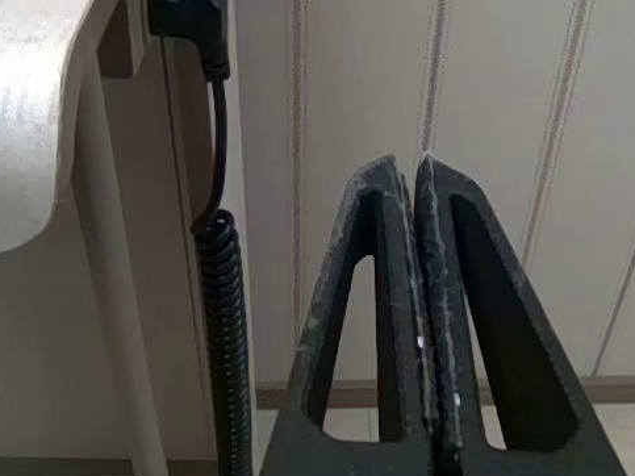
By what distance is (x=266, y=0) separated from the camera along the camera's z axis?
0.684 meters

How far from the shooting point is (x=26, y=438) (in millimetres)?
967

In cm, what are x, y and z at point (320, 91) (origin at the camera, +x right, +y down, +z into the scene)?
(0.4, -12.8, 74.1)

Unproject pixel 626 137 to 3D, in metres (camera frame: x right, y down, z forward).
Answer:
(0.285, -0.093, 0.771)

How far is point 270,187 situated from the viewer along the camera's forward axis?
2.679 ft

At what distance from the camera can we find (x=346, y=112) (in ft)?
2.462

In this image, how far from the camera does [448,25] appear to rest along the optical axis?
686mm

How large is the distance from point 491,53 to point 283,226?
0.897 feet

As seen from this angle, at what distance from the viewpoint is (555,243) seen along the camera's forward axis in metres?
0.867

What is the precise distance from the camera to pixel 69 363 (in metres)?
0.877

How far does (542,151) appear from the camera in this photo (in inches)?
30.60

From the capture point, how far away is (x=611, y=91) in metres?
0.735

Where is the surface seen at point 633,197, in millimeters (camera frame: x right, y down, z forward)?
(310, -40, 822)
